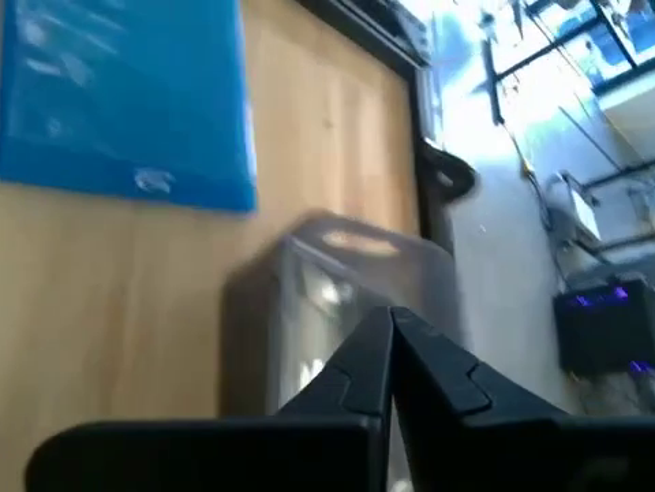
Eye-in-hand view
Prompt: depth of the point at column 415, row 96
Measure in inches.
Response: approximately 18.6 in

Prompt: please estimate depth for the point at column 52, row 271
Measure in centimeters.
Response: approximately 21.1 cm

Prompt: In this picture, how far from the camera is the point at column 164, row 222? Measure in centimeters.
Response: approximately 25.4 cm

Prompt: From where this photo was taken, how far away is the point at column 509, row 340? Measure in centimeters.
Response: approximately 199.6 cm

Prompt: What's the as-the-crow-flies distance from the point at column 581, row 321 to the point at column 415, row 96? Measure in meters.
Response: approximately 2.256 m

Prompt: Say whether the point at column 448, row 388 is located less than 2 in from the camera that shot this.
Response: no

